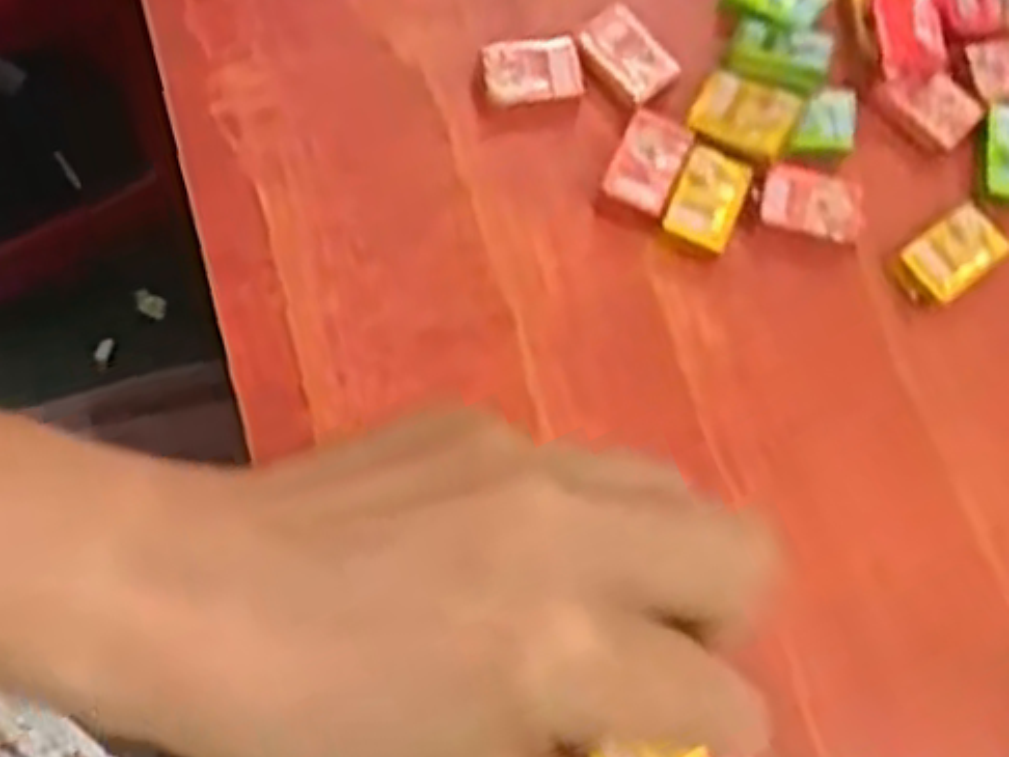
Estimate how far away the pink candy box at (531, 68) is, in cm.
34.7
